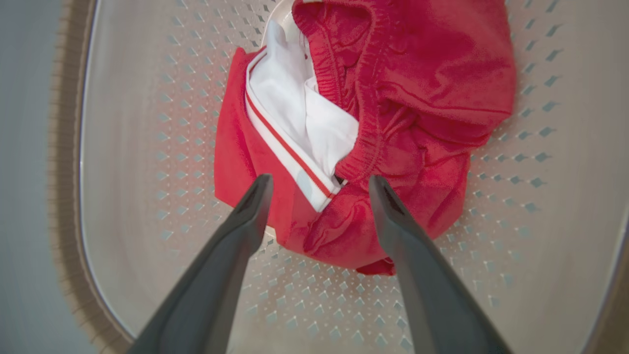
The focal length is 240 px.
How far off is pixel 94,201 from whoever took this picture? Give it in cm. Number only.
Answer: 11.0
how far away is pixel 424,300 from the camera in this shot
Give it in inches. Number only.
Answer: 2.4
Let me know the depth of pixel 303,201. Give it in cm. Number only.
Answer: 15.5
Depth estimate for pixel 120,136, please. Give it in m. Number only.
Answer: 0.122
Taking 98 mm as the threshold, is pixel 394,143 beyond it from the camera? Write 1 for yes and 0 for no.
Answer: 1
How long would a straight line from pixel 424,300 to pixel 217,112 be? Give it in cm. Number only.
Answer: 17.6
